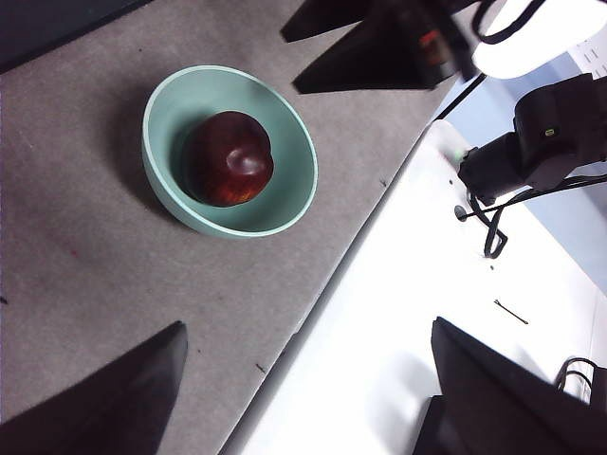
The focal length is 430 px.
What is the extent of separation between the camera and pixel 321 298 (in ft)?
1.145

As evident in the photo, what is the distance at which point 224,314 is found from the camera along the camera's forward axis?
0.979ft

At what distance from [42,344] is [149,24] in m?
0.243

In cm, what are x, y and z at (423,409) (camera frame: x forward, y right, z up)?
(37.0, 9.6, -15.5)

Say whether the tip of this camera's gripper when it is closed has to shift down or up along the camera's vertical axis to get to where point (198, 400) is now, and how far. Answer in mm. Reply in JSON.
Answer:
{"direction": "down", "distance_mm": 79}

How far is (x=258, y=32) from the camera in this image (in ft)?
1.298

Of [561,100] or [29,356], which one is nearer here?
[29,356]

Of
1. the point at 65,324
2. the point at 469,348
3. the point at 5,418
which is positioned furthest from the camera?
the point at 65,324

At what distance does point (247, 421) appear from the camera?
289 millimetres

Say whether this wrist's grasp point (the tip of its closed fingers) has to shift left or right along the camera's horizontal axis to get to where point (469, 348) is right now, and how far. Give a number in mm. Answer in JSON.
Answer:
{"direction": "right", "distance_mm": 36}

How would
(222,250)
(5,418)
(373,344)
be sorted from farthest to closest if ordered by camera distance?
1. (373,344)
2. (222,250)
3. (5,418)

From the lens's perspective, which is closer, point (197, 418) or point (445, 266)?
point (197, 418)

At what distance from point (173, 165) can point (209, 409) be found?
167 mm

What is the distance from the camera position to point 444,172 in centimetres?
48.7

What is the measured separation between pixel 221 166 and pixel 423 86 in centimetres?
13.1

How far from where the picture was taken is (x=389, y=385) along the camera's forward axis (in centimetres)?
35.8

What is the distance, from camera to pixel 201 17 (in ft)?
1.197

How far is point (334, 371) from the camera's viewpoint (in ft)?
1.093

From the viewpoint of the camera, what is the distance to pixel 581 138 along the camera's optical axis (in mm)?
368

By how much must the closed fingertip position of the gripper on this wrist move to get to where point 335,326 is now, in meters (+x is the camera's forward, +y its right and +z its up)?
(0.223, 0.019, -0.050)

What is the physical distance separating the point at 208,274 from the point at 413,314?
198 millimetres

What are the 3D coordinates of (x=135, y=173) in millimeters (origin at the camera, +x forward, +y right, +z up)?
(294, -119, 37)

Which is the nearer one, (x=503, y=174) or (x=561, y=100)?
(x=561, y=100)

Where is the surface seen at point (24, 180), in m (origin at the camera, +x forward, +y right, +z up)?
(0.255, -0.169, 0.028)

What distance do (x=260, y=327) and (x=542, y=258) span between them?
0.408m

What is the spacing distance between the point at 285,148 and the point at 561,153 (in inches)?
9.67

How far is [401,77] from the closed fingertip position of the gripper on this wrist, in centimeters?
17.4
